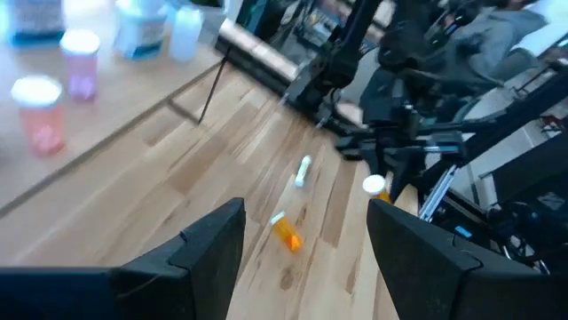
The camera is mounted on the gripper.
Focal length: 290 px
Identify whether the pink bottle at (x=82, y=63) is left or right of the gripper in the image. Tell me briefly.
Left, that's it.
How far is the pink bottle at (x=82, y=63) in front of your fingers, counting only the direction they point? Tell me briefly.
Looks like 17.2 centimeters.
Tell me the up/down offset of the pink bottle at (x=82, y=63) relative to the end effector's line of sight in the wrist image. Tell me briefly.
I'd say 5.2 centimeters up.
